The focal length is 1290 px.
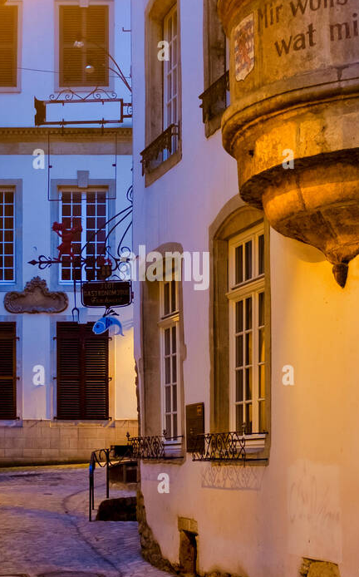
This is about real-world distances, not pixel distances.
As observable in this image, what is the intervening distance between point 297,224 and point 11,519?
923cm

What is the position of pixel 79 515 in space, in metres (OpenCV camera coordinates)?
(-1.41, 3.21, 18.22)

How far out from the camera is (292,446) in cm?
1049

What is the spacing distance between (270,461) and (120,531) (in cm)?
618

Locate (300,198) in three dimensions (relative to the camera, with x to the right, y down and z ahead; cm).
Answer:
(88, -66, 944)

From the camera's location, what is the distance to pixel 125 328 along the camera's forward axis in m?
27.0

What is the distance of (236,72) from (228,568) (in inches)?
186

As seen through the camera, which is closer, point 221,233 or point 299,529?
point 299,529

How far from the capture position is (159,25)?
1577 cm

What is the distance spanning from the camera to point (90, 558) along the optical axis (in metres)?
14.8

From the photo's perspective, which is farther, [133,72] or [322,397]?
[133,72]

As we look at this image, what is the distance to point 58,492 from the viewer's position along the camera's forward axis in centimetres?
2090

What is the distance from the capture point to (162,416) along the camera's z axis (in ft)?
50.3

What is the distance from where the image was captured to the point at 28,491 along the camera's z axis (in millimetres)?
21115

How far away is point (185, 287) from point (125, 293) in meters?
5.11

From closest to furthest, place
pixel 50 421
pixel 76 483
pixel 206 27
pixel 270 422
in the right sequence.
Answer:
pixel 270 422 → pixel 206 27 → pixel 76 483 → pixel 50 421

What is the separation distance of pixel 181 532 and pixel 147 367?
2433 mm

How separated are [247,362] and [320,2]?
4.24 m

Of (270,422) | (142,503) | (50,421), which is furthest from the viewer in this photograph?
(50,421)

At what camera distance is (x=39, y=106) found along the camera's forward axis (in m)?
28.0

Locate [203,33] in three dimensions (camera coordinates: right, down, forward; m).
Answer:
(0.24, -2.58, 13.15)

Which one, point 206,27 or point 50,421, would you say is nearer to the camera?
point 206,27

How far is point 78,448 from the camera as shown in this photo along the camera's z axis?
27151 mm
